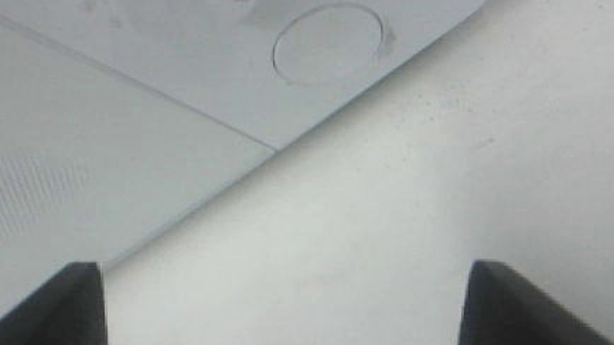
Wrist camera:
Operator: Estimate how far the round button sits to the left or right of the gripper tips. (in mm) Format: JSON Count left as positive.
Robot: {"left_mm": -18}
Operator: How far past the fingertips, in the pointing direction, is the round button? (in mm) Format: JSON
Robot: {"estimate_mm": 111}
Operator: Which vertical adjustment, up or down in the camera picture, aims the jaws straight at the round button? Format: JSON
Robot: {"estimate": "up"}
